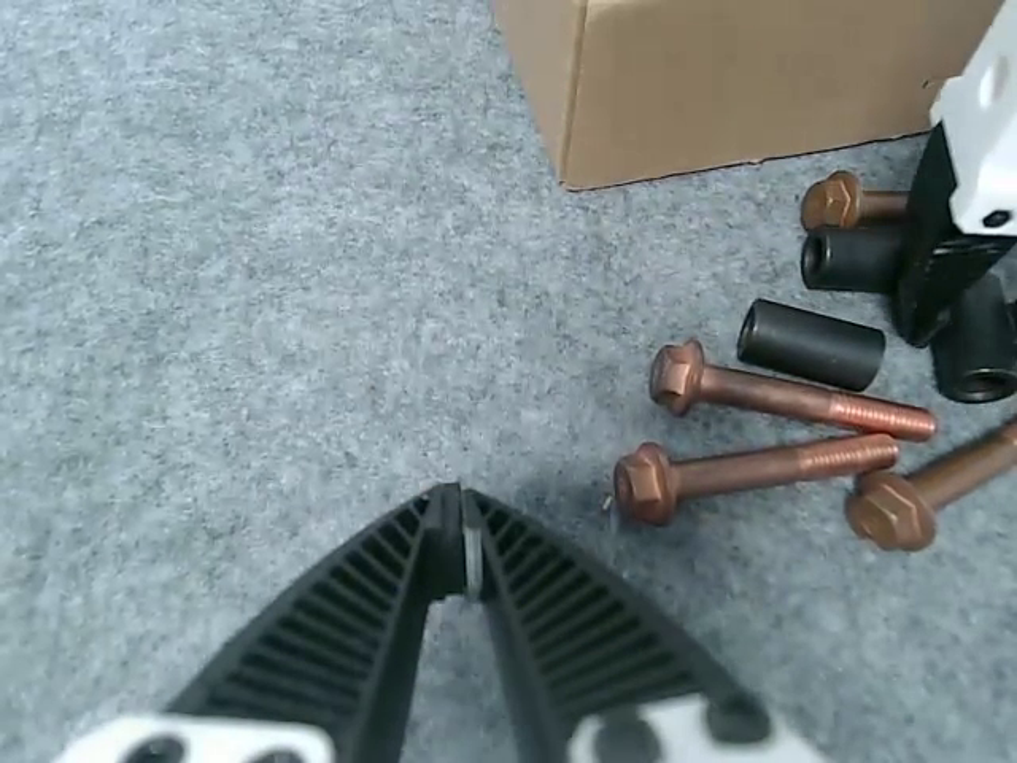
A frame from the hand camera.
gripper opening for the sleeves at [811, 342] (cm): 1.8
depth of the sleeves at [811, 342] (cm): 19.0
